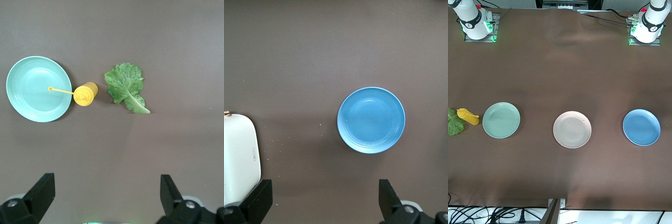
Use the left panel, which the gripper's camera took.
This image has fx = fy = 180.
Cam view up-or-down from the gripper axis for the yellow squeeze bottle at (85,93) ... Up.
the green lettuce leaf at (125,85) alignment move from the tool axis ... 3 cm right and 9 cm up.
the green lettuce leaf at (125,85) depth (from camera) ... 54 cm.
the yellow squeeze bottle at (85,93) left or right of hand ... Left.
